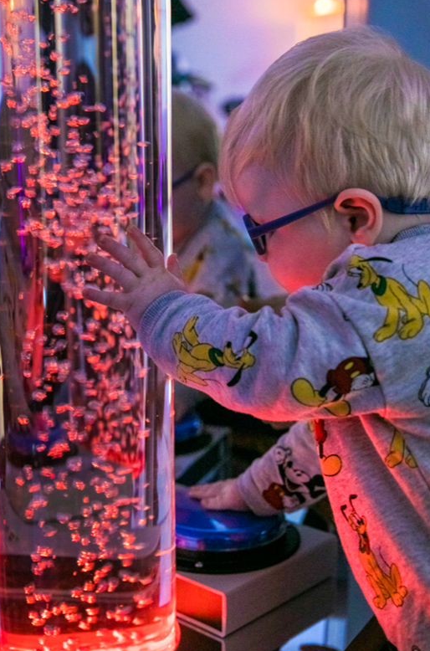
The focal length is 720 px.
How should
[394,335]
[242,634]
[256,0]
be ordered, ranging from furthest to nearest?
1. [256,0]
2. [242,634]
3. [394,335]

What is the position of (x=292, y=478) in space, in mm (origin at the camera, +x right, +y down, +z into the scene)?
(80, 158, 748)

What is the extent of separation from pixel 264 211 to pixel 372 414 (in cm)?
19

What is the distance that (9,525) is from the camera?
58 cm

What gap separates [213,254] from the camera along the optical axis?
138cm

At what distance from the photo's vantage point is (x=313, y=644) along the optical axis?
639 mm

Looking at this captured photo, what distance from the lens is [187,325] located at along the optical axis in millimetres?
537

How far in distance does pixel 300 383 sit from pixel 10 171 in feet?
0.87

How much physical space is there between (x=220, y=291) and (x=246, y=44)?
105 cm

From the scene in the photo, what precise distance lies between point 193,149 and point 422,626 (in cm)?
96

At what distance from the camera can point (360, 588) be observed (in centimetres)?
68

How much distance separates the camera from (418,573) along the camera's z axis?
563mm

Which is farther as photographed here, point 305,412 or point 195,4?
point 195,4

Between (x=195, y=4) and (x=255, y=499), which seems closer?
(x=255, y=499)

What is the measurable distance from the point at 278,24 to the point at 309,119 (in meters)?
1.57

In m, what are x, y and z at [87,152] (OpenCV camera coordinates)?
(-0.10, -0.13, 0.54)

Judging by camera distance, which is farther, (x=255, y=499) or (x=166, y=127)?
(x=255, y=499)

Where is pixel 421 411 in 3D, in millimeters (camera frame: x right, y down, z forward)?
(153, 64, 535)

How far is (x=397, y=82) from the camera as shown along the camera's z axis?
0.58 meters

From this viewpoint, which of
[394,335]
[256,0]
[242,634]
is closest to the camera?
[394,335]

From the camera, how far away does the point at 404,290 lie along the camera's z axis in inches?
20.5

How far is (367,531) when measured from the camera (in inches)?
23.5

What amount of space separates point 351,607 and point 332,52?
0.52 meters
